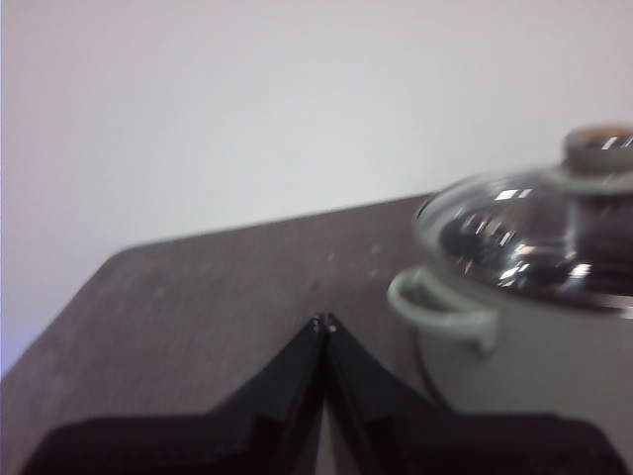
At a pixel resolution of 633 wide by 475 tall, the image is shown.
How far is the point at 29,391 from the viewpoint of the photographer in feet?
1.524

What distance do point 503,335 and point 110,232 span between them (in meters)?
0.728

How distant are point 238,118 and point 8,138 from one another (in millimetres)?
365

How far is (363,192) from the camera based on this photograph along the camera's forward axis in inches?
32.46

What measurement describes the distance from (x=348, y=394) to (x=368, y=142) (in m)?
0.735

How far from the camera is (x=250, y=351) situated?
46.3 cm

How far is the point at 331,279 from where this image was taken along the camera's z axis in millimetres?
577

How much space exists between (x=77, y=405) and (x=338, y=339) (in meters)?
0.421

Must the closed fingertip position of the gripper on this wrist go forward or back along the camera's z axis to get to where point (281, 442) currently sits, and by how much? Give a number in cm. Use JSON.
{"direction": "back", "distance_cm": 6.0}

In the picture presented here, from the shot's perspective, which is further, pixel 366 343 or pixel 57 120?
pixel 57 120

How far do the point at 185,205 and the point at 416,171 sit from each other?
0.419 meters

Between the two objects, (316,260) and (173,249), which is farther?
(173,249)

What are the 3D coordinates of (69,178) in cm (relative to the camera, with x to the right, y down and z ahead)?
(-42.4, -10.0, 75.3)

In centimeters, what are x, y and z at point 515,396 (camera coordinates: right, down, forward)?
(10.8, 8.9, 25.5)

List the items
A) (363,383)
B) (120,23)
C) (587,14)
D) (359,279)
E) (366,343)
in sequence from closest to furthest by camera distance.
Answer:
(363,383), (366,343), (359,279), (120,23), (587,14)

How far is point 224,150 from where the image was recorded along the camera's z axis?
768 mm

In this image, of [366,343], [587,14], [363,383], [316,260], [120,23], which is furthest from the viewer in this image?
[587,14]

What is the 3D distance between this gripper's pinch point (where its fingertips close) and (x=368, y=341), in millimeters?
323

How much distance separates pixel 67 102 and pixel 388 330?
617 millimetres

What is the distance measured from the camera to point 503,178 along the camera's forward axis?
15.82 inches

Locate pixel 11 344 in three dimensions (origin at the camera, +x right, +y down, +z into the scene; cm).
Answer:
(-57.6, 19.7, 82.9)

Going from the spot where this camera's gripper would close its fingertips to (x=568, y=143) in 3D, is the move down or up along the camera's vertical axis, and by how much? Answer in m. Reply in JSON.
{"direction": "up", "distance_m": 0.087}

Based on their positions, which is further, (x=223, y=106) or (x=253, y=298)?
(x=223, y=106)

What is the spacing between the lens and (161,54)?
2.311 feet

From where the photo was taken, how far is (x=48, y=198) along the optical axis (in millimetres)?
760

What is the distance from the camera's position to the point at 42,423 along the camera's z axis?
415 mm

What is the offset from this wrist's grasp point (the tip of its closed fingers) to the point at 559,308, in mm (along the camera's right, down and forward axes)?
(114, 7, 87)
